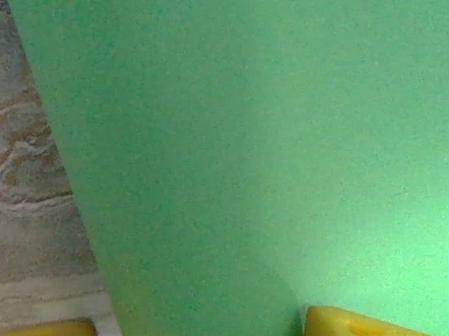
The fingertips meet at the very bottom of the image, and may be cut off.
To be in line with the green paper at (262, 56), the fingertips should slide 0.5 inches to the right.
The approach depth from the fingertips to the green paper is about 0.4 inches.
